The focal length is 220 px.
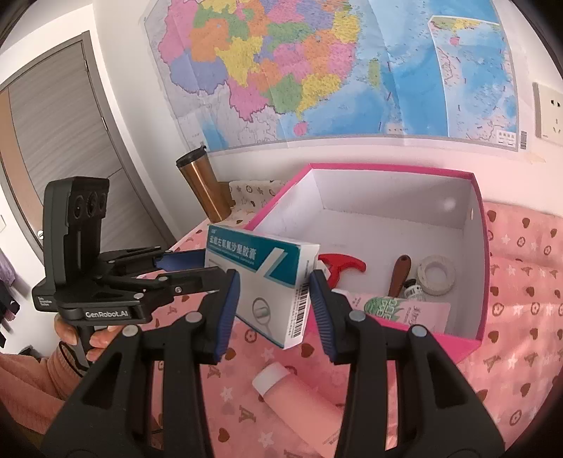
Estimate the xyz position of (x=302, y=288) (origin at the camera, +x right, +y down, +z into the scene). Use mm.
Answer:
(16, 37, 117)

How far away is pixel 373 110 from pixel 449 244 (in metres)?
0.241

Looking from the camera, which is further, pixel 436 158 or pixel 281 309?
pixel 436 158

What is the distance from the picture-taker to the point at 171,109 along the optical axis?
64.2 cm

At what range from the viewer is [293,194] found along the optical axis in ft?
1.190

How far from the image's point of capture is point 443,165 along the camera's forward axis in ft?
0.843

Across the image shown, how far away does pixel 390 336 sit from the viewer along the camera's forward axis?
6.5cm

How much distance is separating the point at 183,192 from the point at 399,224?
1.040 metres

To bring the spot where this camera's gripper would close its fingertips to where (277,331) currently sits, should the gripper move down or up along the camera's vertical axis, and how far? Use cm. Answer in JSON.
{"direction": "down", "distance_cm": 3.1}

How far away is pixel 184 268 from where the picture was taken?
7.94 inches

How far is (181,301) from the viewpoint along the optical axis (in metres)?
0.360

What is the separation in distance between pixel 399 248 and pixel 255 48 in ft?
1.479

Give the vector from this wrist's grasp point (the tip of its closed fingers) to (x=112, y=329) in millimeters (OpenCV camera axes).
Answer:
(-145, 61, 6)

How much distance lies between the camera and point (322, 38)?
0.819 feet

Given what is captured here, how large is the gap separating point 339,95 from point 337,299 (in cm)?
33.5

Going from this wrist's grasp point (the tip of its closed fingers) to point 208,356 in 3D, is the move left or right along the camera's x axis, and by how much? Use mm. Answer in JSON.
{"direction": "left", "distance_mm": 24}

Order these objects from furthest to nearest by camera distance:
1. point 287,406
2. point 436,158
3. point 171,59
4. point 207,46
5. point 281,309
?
point 171,59 → point 207,46 → point 436,158 → point 287,406 → point 281,309

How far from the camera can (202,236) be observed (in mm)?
527

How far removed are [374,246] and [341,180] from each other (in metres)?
0.130

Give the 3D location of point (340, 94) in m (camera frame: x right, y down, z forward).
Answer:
(0.112, -0.210, 0.303)

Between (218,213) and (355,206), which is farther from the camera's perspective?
(218,213)

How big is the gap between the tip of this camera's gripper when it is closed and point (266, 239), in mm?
26

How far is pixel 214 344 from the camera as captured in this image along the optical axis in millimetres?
68

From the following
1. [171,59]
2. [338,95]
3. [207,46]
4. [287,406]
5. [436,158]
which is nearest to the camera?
[287,406]

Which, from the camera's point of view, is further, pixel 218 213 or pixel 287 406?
pixel 218 213

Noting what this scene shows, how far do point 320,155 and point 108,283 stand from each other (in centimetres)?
39.9

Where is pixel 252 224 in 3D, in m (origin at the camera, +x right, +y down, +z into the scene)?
(-0.029, 0.005, 0.302)
